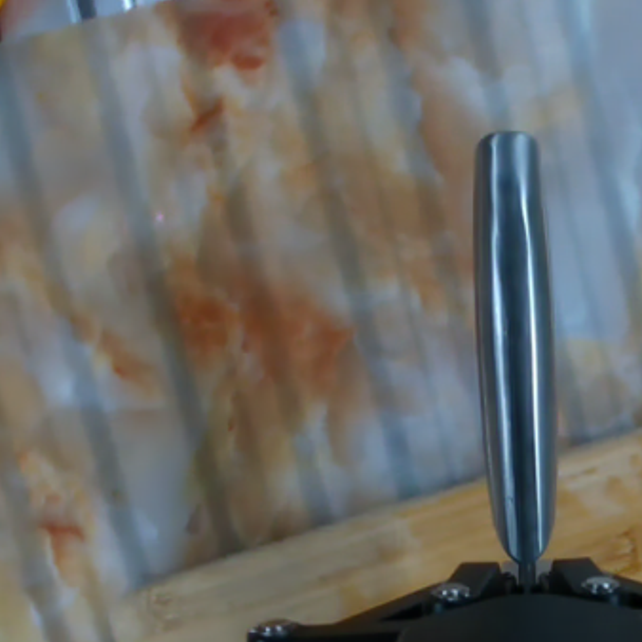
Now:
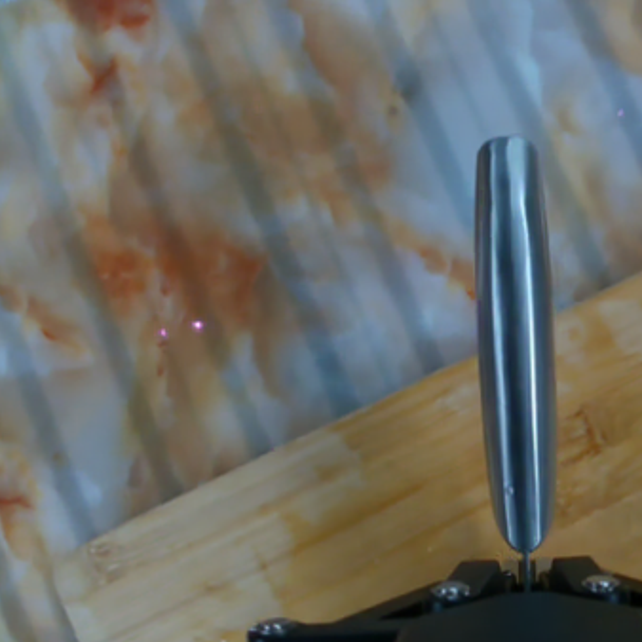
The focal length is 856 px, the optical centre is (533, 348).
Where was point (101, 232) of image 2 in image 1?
[186, 277]
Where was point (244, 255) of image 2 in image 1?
[329, 325]
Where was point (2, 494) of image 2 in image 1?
[56, 522]
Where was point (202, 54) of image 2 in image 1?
[314, 115]
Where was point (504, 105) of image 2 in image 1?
[601, 225]
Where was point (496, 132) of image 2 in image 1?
[590, 248]
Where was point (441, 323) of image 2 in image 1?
hidden
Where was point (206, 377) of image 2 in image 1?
[276, 437]
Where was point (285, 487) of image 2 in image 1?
[348, 562]
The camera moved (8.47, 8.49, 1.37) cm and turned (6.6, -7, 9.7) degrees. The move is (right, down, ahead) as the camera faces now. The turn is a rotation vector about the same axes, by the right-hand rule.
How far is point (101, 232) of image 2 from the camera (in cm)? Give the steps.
In image 1: (186, 277)
Lens distortion: small
With the camera's turn undone = (186, 277) rotated by (-6.6, 7, -9.7) degrees = (304, 425)
Parallax in x = 304 - 101 = 203 px
Pixels from centre = 304 - 533 = -229 px
Depth = (focal length * move right - pixels from centre * move ahead) / parallax = (856 * 8.47 - (-229) * 1.37) / 203 = (7250.32 - (-313.73)) / 203 = 7564.05 / 203 = 37.3 cm
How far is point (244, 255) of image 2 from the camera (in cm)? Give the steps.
In image 1: (329, 325)
Lens distortion: small
With the camera's turn undone = (329, 325) rotated by (-6.6, 7, -9.7) degrees = (443, 448)
Parallax in x = 443 - 244 = 199 px
Pixels from centre = 443 - 533 = -90 px
Depth = (focal length * move right - pixels from centre * move ahead) / parallax = (856 * 8.47 - (-90) * 1.37) / 199 = (7250.32 - (-123.3)) / 199 = 7373.62 / 199 = 37.1 cm
